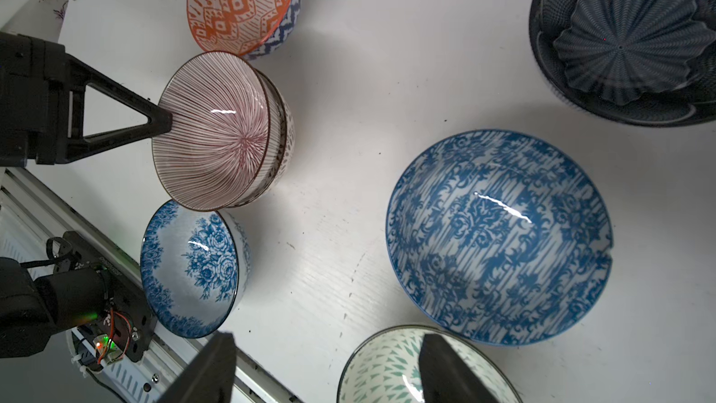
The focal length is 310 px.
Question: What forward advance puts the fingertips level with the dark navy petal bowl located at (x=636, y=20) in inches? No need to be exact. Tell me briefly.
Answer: Around 6in forward.

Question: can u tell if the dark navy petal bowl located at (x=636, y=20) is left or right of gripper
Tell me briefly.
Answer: Should be right.

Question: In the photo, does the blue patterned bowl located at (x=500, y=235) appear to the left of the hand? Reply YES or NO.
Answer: NO

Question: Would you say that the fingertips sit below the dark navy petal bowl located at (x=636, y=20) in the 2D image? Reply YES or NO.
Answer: YES.

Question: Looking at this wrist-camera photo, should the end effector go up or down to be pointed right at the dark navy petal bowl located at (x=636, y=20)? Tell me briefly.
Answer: Move the hand up.

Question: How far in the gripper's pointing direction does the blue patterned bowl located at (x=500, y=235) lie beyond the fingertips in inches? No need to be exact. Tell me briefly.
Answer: That'd be 5in.

